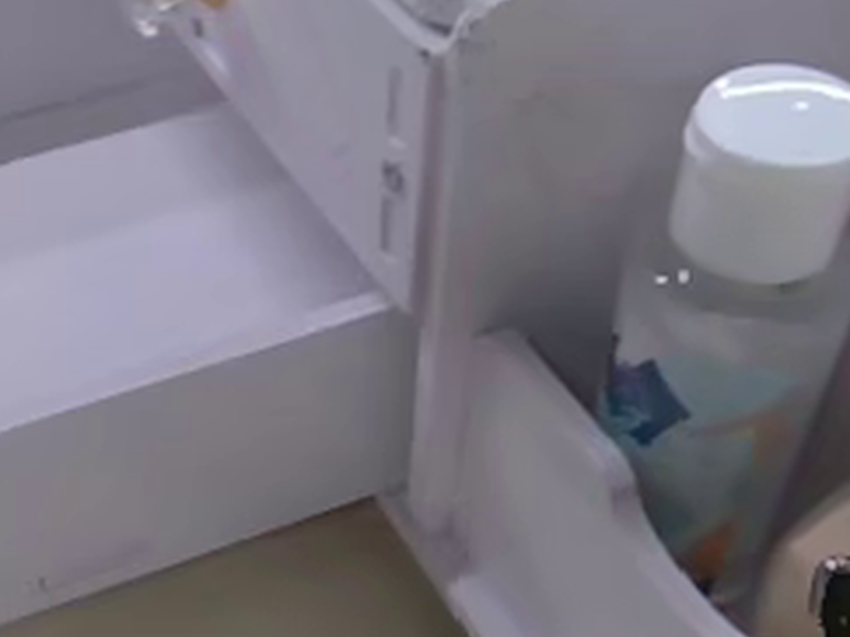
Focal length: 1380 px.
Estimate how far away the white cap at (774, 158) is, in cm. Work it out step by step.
True size ≈ 2.7 cm
Endpoints: (735, 276), (805, 67)
Size in pixels = √((805 - 735)² + (276 - 67)²) = 220 px
Depth = focal length × true size / size in pixels = 1380 × 2.7 / 220 = 16.9 cm
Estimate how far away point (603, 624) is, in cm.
21.5
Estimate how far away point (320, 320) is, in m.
0.230
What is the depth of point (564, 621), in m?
0.226
